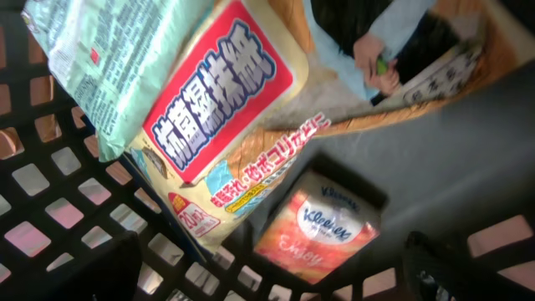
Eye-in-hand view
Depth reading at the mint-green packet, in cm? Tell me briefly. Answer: I'd estimate 10.7 cm.
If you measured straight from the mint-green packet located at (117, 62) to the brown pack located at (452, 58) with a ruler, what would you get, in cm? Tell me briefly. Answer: My estimate is 12.0 cm.
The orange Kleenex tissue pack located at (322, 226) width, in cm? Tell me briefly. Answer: The orange Kleenex tissue pack located at (322, 226): about 5.3 cm.
